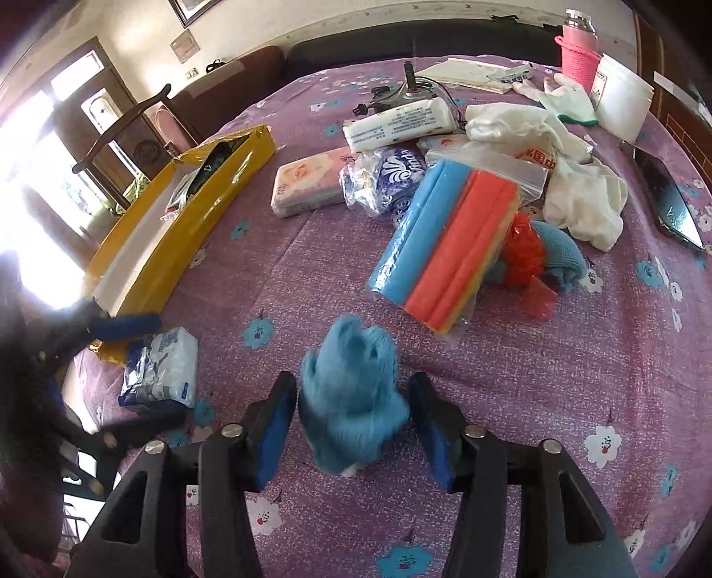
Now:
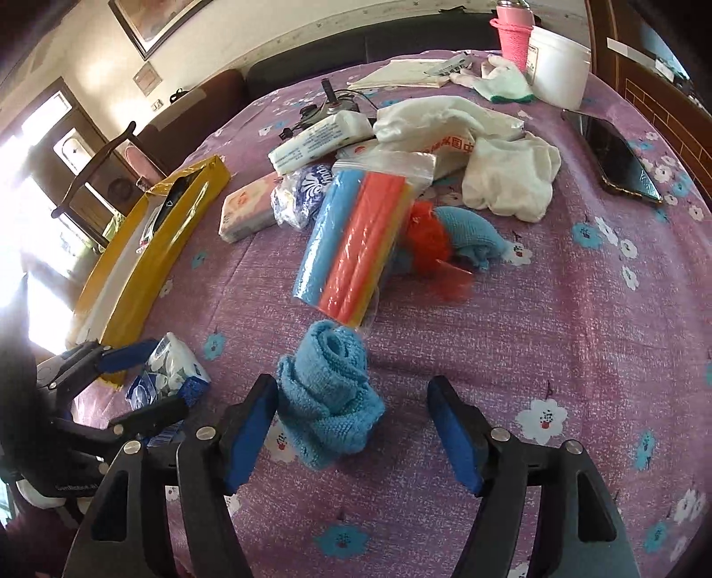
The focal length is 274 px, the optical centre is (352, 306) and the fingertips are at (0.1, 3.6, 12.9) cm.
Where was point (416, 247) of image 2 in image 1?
[514, 258]
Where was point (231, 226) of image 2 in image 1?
[287, 199]
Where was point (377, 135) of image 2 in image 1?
[471, 131]
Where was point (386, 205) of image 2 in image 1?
[497, 209]
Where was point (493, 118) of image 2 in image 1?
[573, 140]
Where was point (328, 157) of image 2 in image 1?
[409, 143]
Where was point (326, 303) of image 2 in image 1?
[417, 304]
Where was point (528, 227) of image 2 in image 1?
[599, 255]
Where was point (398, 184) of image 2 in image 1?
[510, 190]
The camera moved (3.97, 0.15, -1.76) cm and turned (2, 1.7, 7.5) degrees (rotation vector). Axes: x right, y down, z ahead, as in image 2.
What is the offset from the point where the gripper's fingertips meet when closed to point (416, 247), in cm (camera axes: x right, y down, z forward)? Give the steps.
In image 1: (514, 258)
Lens distortion: too large to triangulate
Estimated depth ~ 13.8 cm
Right of the camera ~ 3.4 cm
Down from the camera ~ -3.1 cm
Offset = (right, down, depth) - fingertips = (3.4, -3.1, 13.8) - (0.1, 3.6, 12.9) = (3.3, -6.7, 0.9) cm
If I closed now, would that point be between the fingertips? no
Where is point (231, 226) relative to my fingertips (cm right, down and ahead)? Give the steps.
In image 1: (287, 199)
Lens distortion: too large to triangulate
Estimated depth ~ 21.7 cm
Right of the camera ~ -10.7 cm
Down from the camera ~ -7.1 cm
Offset = (right, down, depth) - fingertips = (-10.7, -7.1, 21.7) - (0.1, 3.6, 12.9) = (-10.8, -10.7, 8.8) cm
If I closed now, would that point be between the fingertips? no
